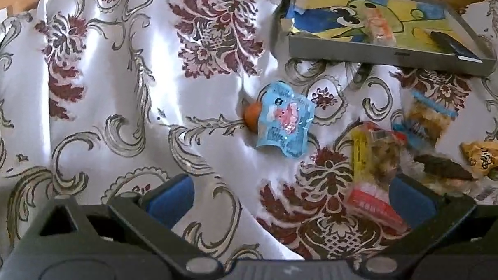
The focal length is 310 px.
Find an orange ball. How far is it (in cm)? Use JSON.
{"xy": [252, 110], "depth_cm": 34.6}
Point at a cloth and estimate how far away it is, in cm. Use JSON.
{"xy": [96, 63], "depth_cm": 31.0}
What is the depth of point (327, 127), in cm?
36.5
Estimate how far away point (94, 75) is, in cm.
30.1
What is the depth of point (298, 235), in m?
0.24
